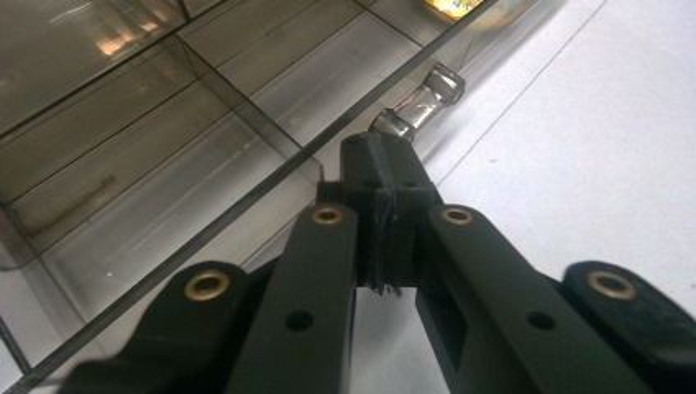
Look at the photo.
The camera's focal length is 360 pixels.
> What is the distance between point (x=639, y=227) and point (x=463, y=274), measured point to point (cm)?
9.0
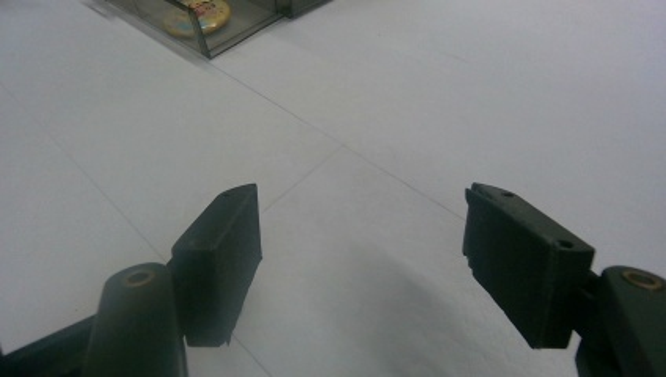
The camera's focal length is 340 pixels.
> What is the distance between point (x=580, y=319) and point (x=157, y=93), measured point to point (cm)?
20.8
